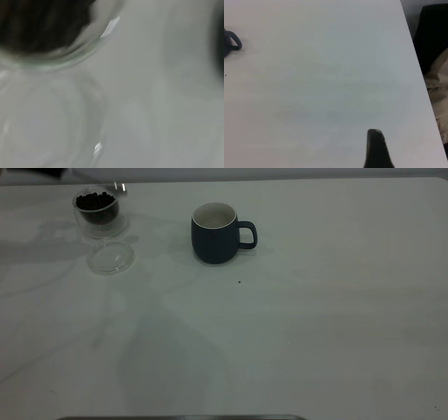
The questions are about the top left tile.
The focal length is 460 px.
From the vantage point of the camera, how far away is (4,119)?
0.268 meters

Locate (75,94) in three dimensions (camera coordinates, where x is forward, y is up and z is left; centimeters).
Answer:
(29.6, -0.7, 2.3)

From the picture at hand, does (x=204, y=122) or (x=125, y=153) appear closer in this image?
(x=125, y=153)

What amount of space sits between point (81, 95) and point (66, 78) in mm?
16

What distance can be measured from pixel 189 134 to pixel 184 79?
0.047m

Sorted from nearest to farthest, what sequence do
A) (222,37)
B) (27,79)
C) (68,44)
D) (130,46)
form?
(68,44) → (27,79) → (130,46) → (222,37)

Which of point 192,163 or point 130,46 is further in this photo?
point 192,163

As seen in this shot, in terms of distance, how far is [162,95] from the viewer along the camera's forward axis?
34.7cm

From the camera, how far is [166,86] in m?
0.349

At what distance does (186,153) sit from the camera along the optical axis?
373 mm

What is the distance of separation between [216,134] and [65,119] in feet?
0.525

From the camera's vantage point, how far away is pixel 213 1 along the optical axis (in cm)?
37.4

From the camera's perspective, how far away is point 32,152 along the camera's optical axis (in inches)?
11.08

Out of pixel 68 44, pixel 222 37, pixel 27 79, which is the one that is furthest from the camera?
pixel 222 37

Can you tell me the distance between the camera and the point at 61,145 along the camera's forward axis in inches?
11.57

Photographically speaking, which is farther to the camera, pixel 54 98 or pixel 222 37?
pixel 222 37

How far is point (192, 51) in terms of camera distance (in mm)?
363

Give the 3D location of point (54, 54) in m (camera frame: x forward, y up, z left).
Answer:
(0.193, 0.012, 0.023)

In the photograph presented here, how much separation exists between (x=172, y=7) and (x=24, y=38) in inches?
7.17

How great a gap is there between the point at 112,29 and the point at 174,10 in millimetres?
63

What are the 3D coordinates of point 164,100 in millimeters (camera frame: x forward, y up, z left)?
(350, -12, -40)

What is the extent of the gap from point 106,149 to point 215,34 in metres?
0.138

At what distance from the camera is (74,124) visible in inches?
11.75
